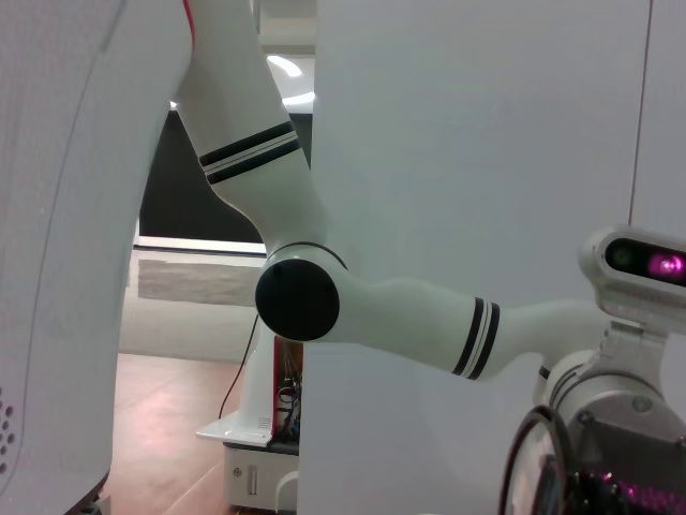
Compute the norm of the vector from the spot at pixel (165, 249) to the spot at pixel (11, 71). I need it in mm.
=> 3376 mm
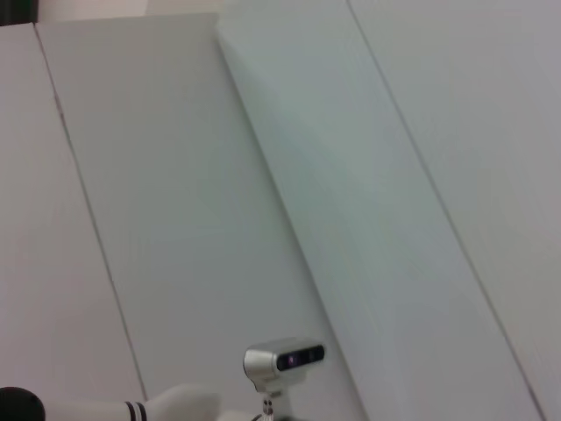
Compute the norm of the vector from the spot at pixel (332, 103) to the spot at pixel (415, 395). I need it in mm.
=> 499 mm
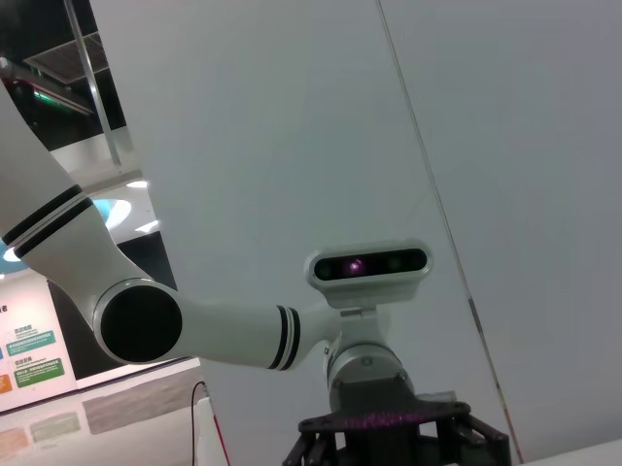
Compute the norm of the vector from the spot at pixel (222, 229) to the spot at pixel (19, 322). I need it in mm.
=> 2868 mm
